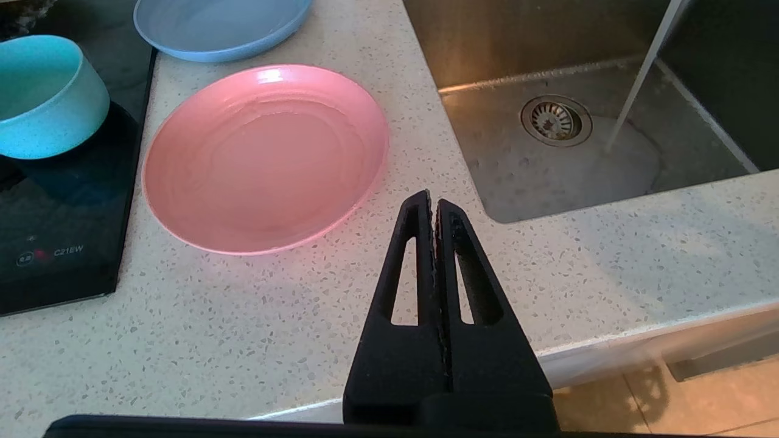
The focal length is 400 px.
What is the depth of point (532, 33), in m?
0.648
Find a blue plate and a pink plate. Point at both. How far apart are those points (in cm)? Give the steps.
Blue plate: pixel (220, 26), depth ≈ 47.2 cm
Pink plate: pixel (266, 157), depth ≈ 36.9 cm
Difference in the image plane ≈ 19.7 cm
Depth difference = 47.2 - 36.9 = 10.3 cm
Total distance = √(difference in the image plane² + depth difference²) = √(19.7² + 10.3²) = 22.2 cm
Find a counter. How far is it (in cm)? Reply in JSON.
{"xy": [243, 328], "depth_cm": 27.6}
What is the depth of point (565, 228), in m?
0.309
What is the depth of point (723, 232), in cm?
29.9
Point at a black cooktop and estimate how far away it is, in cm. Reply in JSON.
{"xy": [55, 232], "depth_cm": 32.0}
